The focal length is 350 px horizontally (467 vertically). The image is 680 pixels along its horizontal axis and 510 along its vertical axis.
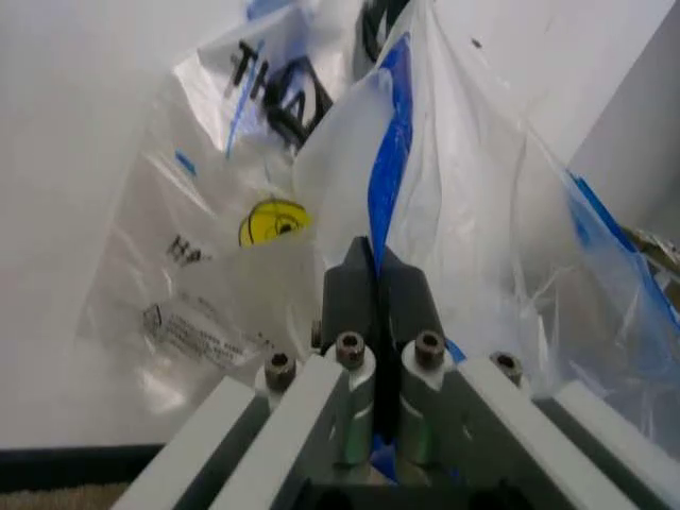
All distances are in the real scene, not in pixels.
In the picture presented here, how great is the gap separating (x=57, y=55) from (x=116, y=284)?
0.14m

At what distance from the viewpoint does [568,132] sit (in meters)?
0.60

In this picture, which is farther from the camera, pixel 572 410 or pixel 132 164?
pixel 132 164

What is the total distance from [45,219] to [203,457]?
1.114 ft

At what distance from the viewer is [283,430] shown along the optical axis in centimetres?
6.4

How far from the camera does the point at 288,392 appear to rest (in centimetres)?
7.1

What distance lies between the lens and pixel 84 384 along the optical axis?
15.18 inches

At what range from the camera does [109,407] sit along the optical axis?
41.4 centimetres

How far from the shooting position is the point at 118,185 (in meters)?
0.31

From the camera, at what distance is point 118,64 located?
27.6 centimetres

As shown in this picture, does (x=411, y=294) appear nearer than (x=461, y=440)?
No

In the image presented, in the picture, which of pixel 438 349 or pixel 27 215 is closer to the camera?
pixel 438 349

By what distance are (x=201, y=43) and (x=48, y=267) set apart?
21.2cm

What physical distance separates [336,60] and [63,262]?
0.29 metres

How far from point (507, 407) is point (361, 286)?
53 mm

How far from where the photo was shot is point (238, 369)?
1.263 feet

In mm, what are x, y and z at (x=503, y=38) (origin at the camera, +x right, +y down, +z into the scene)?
(215, -214, 442)

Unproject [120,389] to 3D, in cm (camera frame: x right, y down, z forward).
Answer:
(-26.1, 11.8, 41.0)

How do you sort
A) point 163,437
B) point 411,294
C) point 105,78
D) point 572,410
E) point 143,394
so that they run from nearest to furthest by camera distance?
point 572,410 → point 411,294 → point 105,78 → point 143,394 → point 163,437

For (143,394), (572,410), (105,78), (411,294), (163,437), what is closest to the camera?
(572,410)

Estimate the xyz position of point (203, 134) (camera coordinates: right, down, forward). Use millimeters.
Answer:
(-117, -81, 298)

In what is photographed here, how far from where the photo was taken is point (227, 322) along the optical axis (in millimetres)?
357

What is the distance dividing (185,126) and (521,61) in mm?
443
